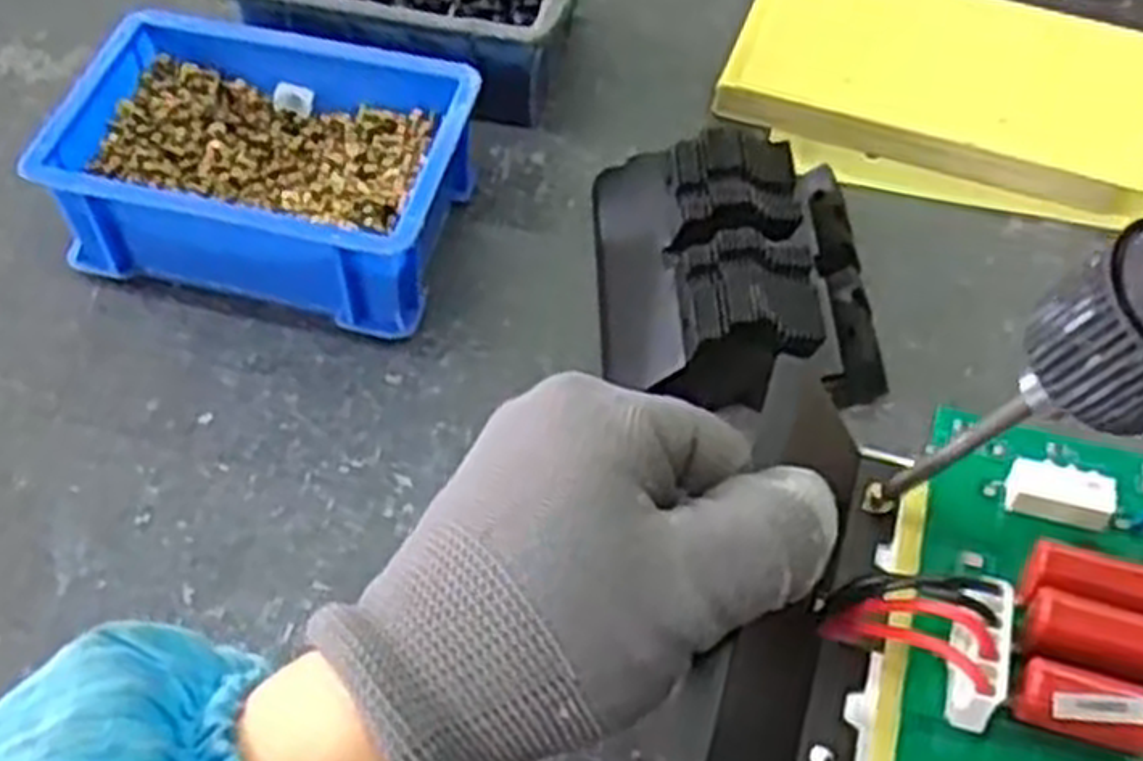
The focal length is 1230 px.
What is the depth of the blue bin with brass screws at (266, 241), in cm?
46.8
